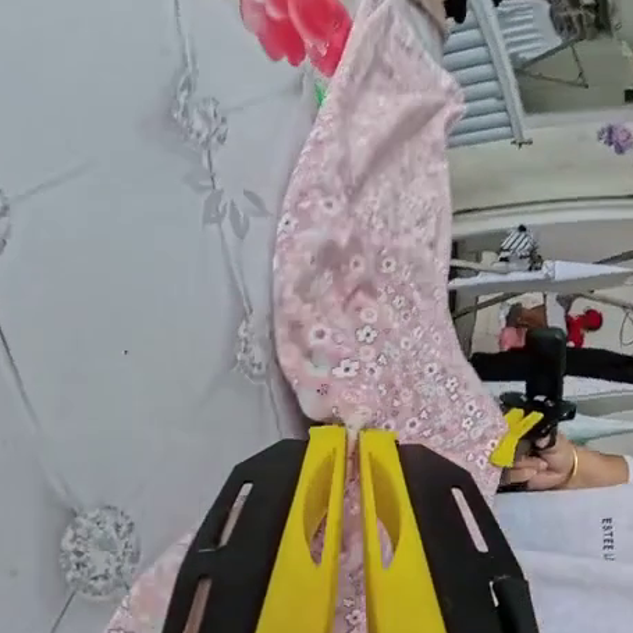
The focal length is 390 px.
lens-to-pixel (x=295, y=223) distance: 24.8 centimetres
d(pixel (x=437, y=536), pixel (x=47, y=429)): 14.3 centimetres
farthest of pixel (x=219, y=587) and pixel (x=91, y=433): pixel (x=91, y=433)
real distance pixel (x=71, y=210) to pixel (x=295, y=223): 13.2 centimetres
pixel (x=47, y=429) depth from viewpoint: 12.8 centimetres
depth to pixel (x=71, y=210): 15.2 centimetres
